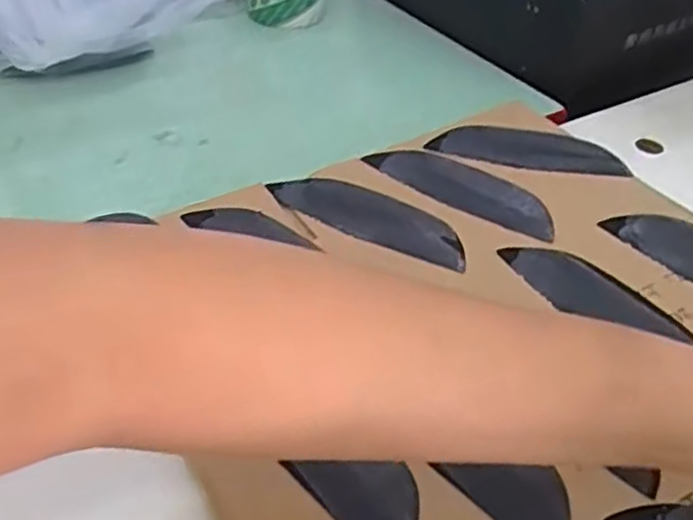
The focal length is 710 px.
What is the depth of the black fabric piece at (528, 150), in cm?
51.7
